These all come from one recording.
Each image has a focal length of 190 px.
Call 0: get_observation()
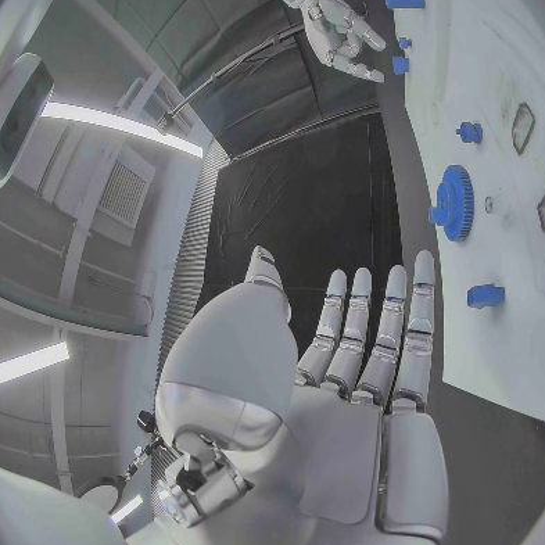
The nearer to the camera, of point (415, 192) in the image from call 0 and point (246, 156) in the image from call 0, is point (415, 192) in the image from call 0.
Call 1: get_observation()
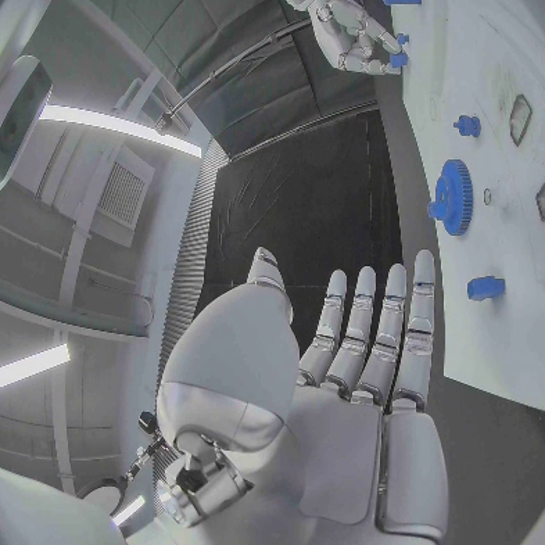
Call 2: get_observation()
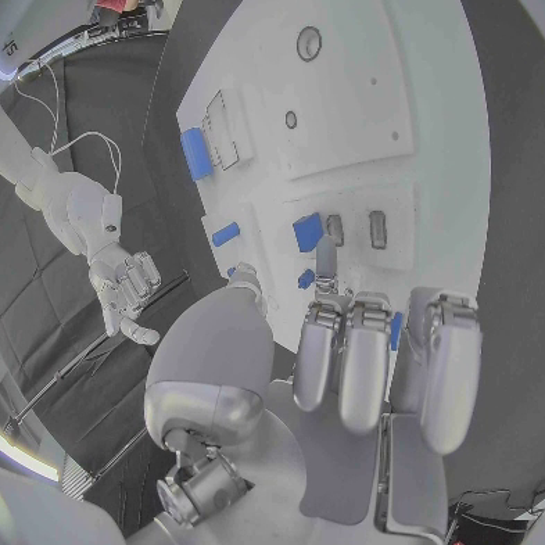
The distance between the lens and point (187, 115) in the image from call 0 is 215.0 cm.
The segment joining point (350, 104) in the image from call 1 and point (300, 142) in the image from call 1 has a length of 40.7 cm.
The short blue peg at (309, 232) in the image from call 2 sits 14.1 cm from the camera.
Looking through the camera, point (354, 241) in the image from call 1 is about 78.5 cm away.
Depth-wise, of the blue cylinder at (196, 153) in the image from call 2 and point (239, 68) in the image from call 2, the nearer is point (239, 68) in the image from call 2.
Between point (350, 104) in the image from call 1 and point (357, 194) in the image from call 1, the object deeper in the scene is point (350, 104) in the image from call 1.
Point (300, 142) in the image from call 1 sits 111.7 cm from the camera.
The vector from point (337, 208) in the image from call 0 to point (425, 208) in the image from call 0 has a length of 67.1 cm.
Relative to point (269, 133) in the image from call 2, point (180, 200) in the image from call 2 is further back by 26.4 cm.
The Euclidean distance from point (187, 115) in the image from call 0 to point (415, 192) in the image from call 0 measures 286.2 cm.
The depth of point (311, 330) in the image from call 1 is 83.7 cm.
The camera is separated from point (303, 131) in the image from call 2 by 12.5 cm.
